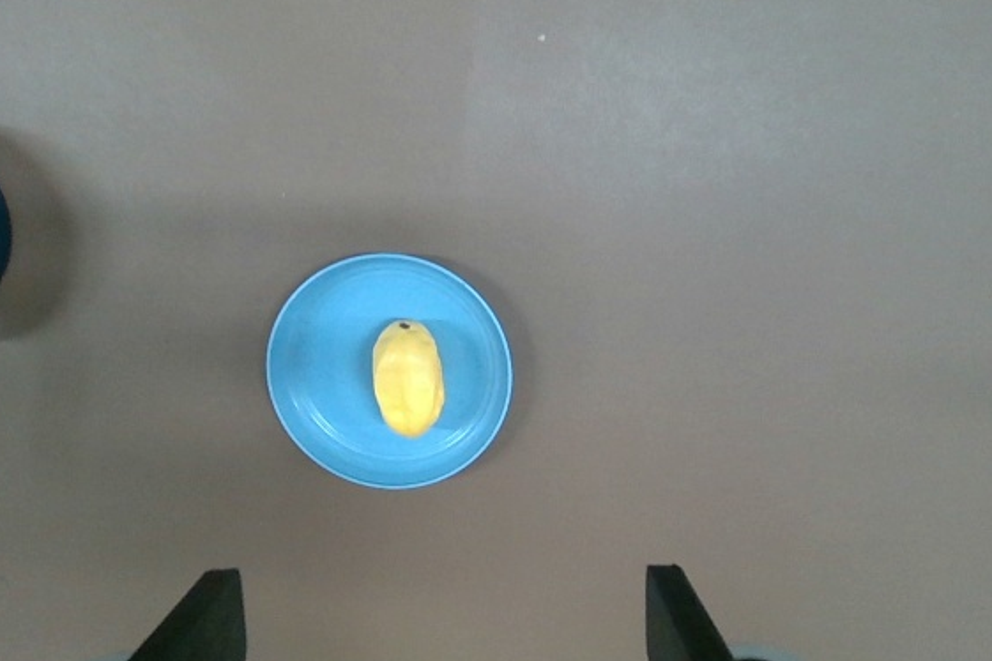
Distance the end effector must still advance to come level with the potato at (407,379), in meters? 0.336 meters
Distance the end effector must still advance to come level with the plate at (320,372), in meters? 0.400 meters
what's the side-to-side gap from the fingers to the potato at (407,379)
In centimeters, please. left 4.6 centimeters
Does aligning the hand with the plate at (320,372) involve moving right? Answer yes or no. no
